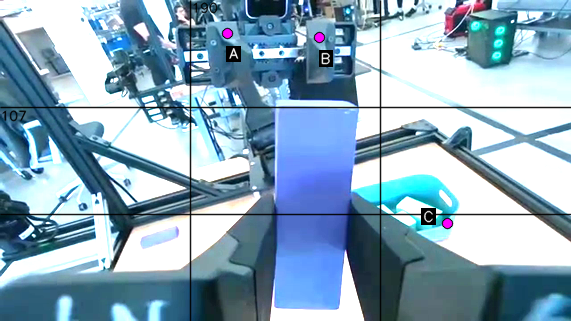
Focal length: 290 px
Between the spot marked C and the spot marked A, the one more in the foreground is the spot marked A.
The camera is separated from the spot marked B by 277 mm.
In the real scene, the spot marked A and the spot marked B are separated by 89 mm, point to point.
